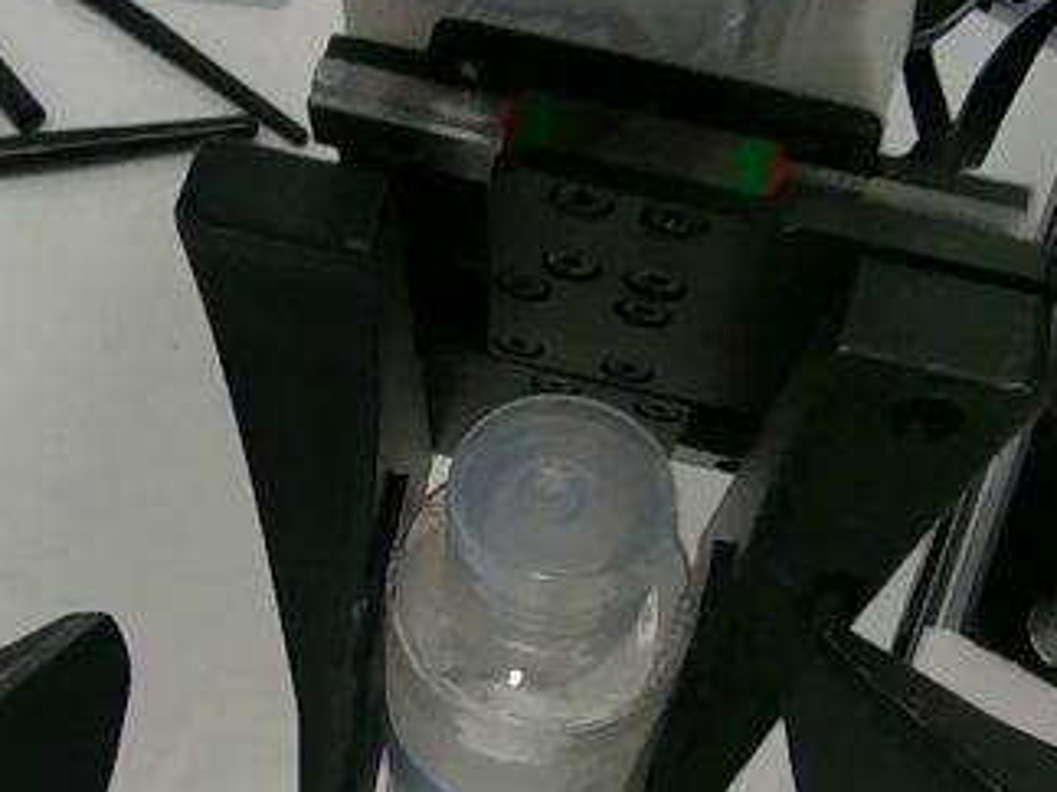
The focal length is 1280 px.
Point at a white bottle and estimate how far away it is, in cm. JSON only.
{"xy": [538, 577], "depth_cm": 14.2}
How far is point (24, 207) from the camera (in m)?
0.478
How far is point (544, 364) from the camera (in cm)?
17.4
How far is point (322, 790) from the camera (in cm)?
18.2
